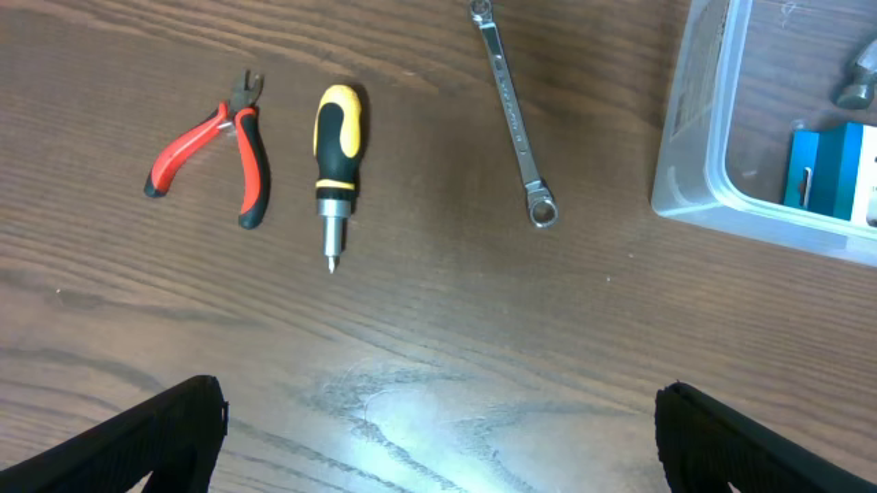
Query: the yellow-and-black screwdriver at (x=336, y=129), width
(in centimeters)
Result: ~2.3 centimeters
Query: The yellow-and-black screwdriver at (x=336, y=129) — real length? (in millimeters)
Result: ~115 millimeters
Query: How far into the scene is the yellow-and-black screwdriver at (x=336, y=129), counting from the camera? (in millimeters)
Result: ~279 millimeters
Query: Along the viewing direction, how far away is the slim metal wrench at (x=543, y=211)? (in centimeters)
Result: ~29.4 centimeters
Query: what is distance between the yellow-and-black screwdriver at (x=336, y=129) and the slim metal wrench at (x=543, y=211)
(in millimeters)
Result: ~143 millimeters
